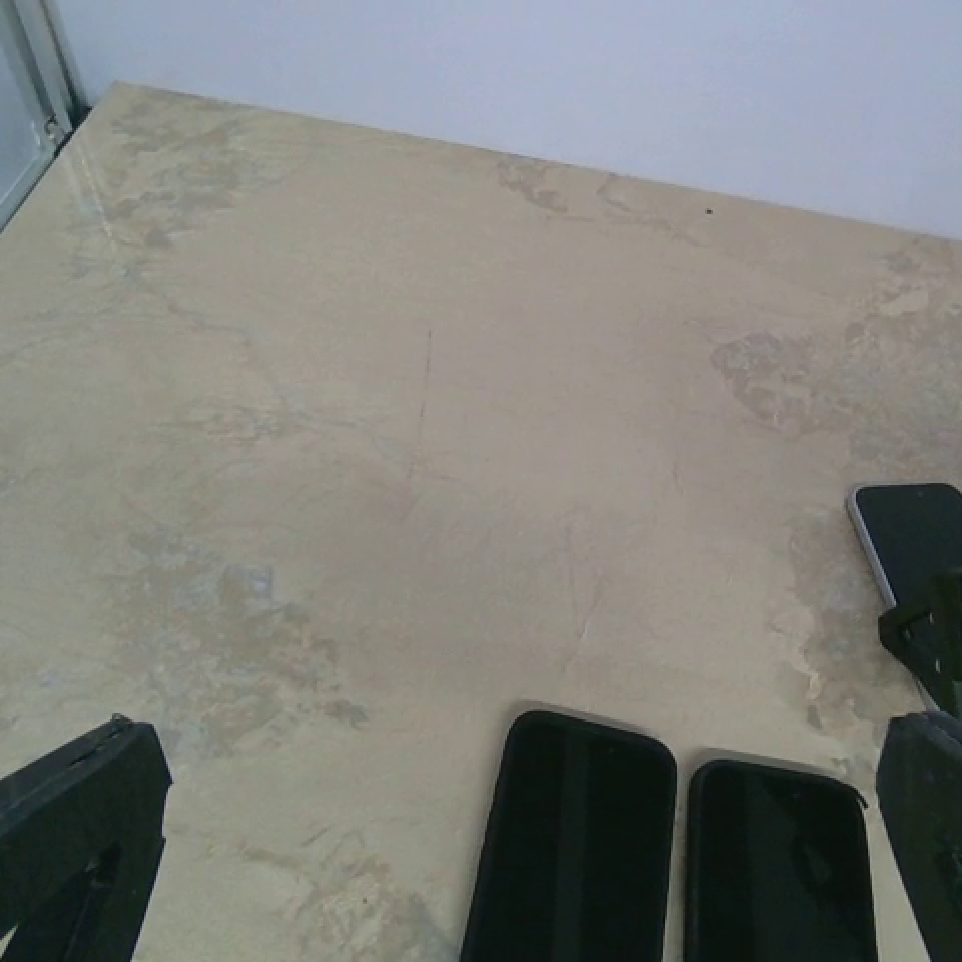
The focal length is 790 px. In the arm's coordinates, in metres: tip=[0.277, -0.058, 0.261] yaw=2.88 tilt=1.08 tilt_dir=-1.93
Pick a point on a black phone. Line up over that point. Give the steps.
Black phone: pixel (916, 530)
Where the gripper would land: (418, 950)
Gap right in the image ≈ 0.260 m
Gap up in the image ≈ 0.201 m
Image right, in the arm's axes = (cos(yaw), sin(yaw)) = (cos(2.88), sin(2.88)) = (-0.966, 0.259)
Image up, in the arm's axes = (-sin(yaw), cos(yaw)) = (-0.259, -0.966)
Move = gap right × image right + gap up × image up = 0.260 × (-0.966, 0.259) + 0.201 × (-0.259, -0.966) = (-0.303, -0.127) m
Goal = tip + move = (0.277, -0.058) + (-0.303, -0.127) = (-0.026, -0.185) m
Length of the move = √((-0.303)² + (-0.127)²) = 0.329 m
Already lined up (within 0.02 m)? 0.329 ≥ 0.02, so no
